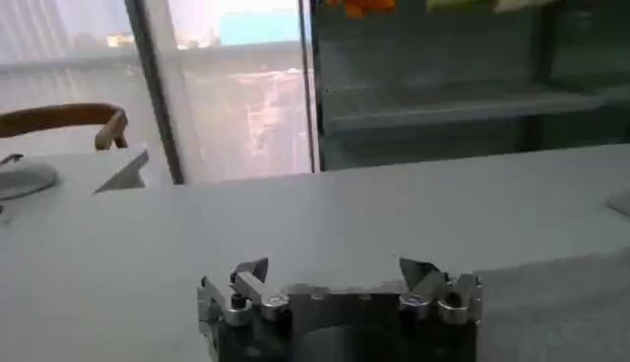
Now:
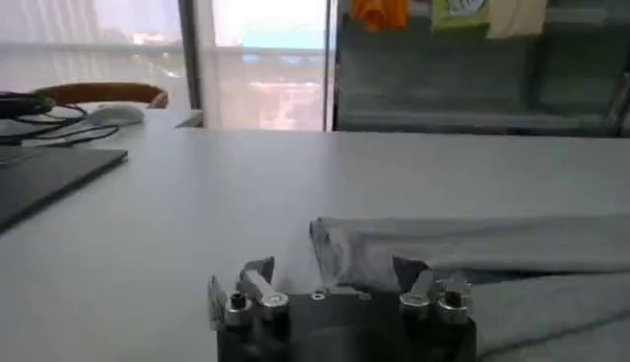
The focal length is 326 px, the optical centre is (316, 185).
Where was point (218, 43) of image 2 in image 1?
[180, 47]
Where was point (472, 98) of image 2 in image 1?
[474, 81]
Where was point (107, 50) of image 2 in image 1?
[52, 67]
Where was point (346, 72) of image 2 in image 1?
[328, 65]
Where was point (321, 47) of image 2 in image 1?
[296, 39]
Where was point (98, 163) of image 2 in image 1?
out of view
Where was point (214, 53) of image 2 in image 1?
[176, 58]
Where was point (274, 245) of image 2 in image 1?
out of view
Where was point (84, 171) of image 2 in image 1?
out of view
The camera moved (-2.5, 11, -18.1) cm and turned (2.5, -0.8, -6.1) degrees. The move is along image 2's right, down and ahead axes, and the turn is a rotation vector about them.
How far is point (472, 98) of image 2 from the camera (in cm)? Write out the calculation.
Same point in image 1: (474, 81)
Lens distortion: small
Without the rotation = (474, 81) rotated by (-2.5, 0.8, 6.1) degrees = (487, 113)
Shift in x = 487 - 472 = 15 px
Pixels from centre = 487 - 316 = 171 px
Depth = (focal length * move right - pixels from centre * move ahead) / shift = (326 * (-2.5) - 171 * (-18.1)) / 15 = (-815 - (-3095.1)) / 15 = 2280.1 / 15 = 152.0 cm
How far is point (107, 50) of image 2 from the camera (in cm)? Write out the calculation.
Same point in image 1: (52, 67)
Lens distortion: small
Without the rotation = (52, 67) rotated by (-2.5, 0.8, 6.1) degrees = (76, 58)
Shift in x = 76 - 107 = -31 px
Pixels from centre = 76 - 316 = -240 px
Depth = (focal length * move right - pixels from centre * move ahead) / shift = (326 * (-2.5) - (-240) * (-18.1)) / (-31) = (-815 - 4344) / (-31) = -5159 / (-31) = 166.4 cm
